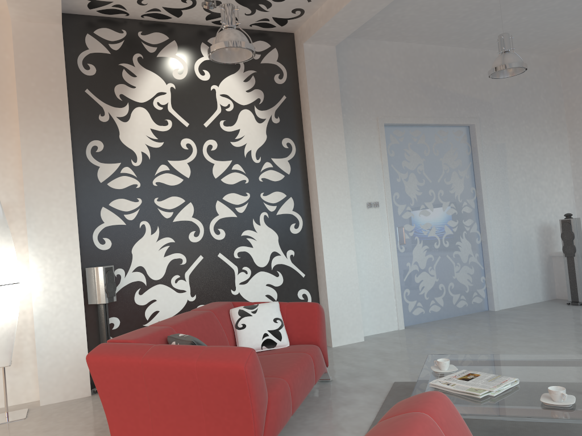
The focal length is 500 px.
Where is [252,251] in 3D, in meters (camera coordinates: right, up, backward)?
(-0.40, -0.35, -5.30)

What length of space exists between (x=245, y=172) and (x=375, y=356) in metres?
2.28

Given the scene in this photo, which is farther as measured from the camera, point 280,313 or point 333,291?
point 333,291

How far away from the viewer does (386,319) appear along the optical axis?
233 inches

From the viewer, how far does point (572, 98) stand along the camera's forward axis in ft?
23.9

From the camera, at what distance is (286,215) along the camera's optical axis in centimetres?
548

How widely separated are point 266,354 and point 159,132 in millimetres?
2532

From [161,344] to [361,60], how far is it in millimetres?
4465

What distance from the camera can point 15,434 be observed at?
3595mm

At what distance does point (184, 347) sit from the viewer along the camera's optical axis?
265cm

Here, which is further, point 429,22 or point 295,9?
point 429,22

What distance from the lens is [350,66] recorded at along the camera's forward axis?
5955 mm

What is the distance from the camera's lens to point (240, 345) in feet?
12.3

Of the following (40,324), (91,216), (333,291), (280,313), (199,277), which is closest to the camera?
(280,313)

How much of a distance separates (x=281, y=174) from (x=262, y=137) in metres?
0.45

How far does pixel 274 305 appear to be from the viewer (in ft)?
13.1

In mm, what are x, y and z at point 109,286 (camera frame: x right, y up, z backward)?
(-1609, -612, -4465)

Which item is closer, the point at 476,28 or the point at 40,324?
the point at 40,324

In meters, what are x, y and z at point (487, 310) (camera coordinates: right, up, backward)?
(2.60, -1.22, -6.66)

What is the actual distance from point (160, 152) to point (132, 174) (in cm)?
35

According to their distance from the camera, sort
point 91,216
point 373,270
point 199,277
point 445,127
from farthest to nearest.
point 445,127 > point 373,270 > point 199,277 > point 91,216

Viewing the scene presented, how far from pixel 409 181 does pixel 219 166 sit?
2474mm

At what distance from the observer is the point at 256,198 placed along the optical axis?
5.36 metres
